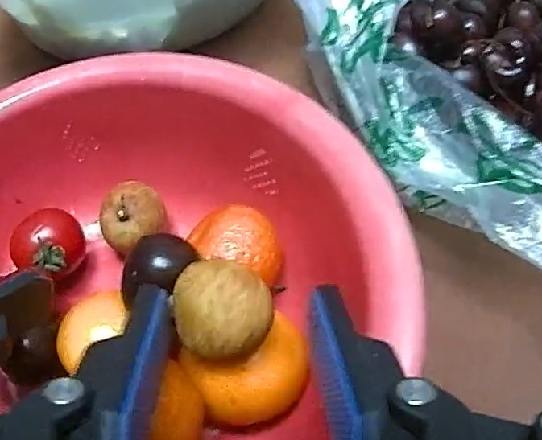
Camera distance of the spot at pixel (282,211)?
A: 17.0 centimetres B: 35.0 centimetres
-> A
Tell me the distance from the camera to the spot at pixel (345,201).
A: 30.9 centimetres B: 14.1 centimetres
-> B
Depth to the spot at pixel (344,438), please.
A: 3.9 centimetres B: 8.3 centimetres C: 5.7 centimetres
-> B
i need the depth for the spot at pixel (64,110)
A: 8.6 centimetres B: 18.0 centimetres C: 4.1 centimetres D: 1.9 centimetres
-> B
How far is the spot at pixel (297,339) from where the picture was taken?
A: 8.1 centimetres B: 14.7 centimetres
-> B
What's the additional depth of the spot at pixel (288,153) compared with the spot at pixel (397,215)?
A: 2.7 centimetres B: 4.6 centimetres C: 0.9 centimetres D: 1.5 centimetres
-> A
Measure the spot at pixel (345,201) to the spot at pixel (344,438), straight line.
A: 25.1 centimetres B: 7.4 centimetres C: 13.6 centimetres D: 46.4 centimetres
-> B
